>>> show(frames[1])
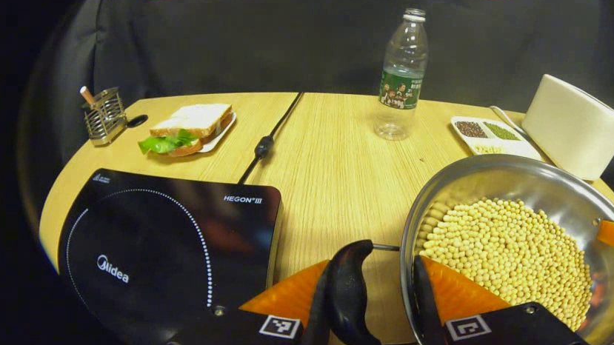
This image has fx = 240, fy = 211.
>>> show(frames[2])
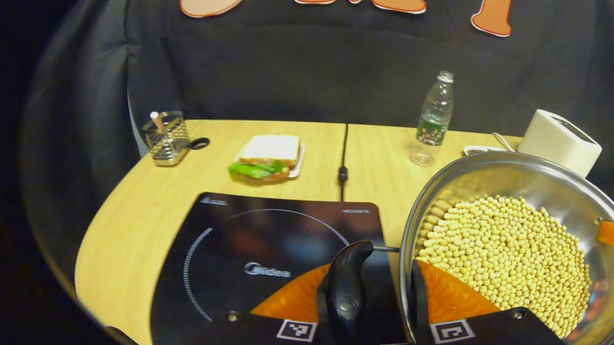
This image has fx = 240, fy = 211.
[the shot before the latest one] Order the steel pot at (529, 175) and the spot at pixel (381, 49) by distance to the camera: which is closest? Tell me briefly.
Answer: The closer one is the steel pot at (529, 175).
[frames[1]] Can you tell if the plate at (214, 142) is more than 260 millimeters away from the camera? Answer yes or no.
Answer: yes
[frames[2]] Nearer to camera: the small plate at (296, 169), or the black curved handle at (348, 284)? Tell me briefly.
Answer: Going with the black curved handle.
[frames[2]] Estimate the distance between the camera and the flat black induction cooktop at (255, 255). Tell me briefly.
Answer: Approximately 271 millimeters.
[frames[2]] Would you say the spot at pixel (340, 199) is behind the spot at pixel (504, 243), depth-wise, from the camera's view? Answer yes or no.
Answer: yes
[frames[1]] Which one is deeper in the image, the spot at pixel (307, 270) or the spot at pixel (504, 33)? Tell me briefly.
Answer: The spot at pixel (504, 33) is further away.
